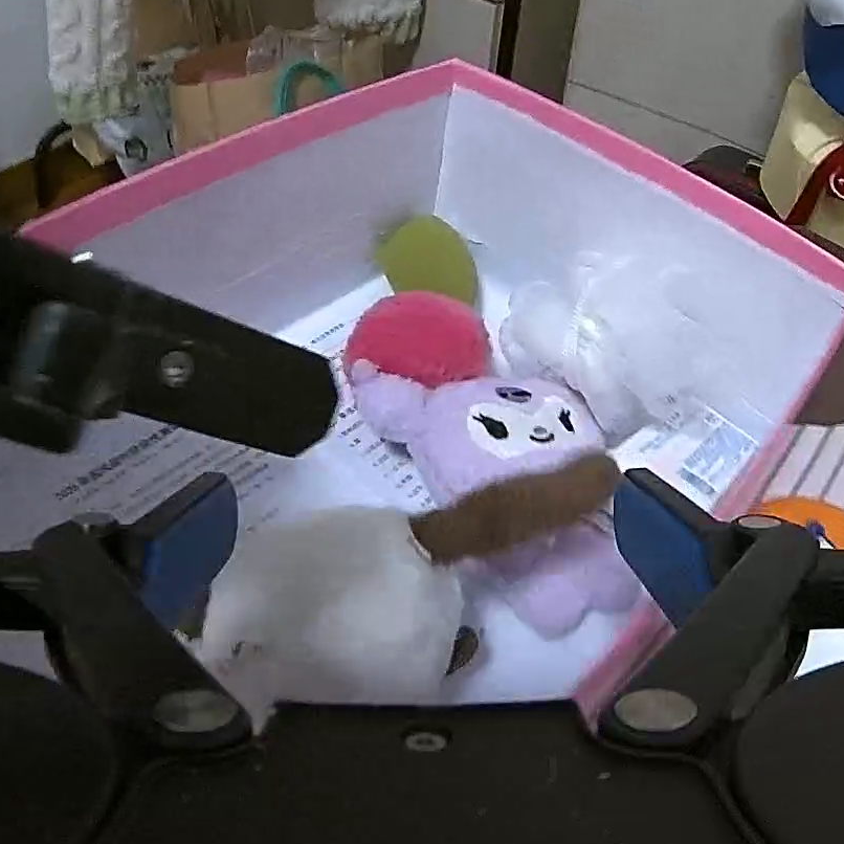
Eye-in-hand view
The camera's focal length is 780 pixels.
> To swap the places of the white fluffy toy at x=623, y=325 and the red pom-pom at x=419, y=335, which way in the image must the red pom-pom at x=419, y=335 move, right or left?
Right.
> Moving the white fluffy toy at x=623, y=325 the least distance sideways to touch a side border, which border, right or left, would it touch?
Right.
